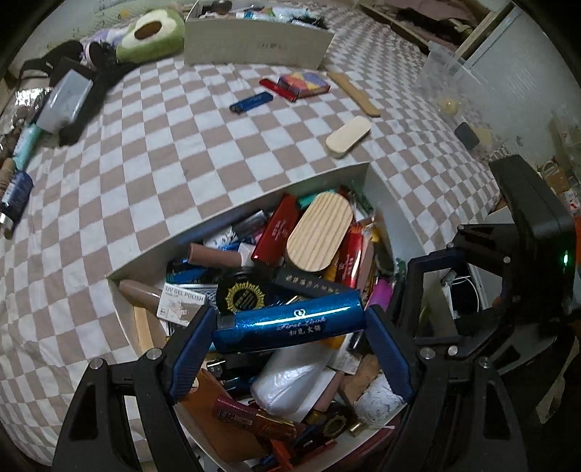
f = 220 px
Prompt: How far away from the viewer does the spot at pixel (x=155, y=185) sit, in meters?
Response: 0.232m

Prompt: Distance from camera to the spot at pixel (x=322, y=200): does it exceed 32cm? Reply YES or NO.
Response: NO

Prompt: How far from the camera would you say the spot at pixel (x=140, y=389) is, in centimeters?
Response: 5.0cm

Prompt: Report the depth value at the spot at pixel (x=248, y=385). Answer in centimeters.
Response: 17.0cm

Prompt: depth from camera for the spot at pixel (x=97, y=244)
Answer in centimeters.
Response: 19.0cm

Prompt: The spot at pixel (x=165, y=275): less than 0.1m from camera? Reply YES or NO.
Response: NO

